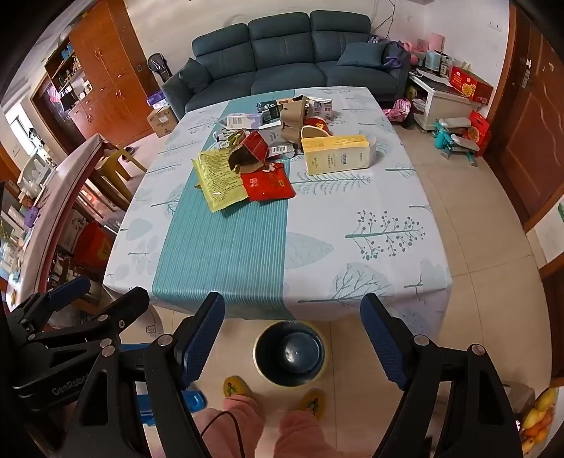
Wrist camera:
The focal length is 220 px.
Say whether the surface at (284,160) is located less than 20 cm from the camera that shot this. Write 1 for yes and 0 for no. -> 0
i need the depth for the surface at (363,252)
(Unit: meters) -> 0.290 m
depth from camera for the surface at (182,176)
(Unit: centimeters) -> 43.3 cm
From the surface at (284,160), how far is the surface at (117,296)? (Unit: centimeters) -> 47.4 cm
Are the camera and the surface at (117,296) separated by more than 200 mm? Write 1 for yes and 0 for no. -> 1
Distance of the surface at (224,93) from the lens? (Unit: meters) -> 1.351 m
